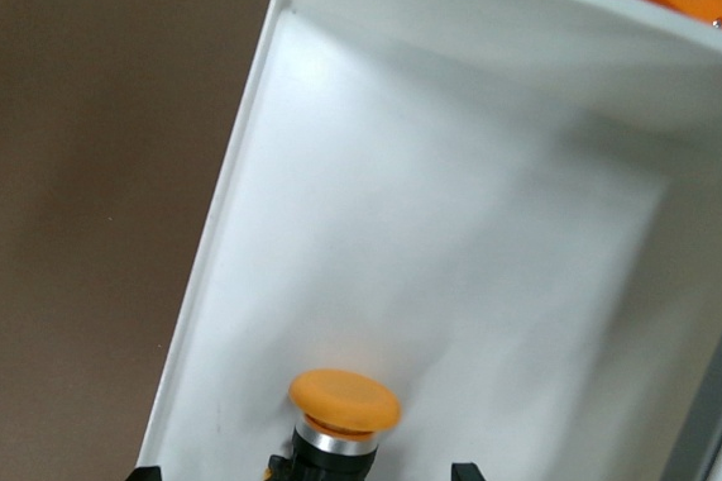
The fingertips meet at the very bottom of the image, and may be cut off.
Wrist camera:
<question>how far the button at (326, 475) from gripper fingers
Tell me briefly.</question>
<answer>Approximately 0.4 inches.</answer>
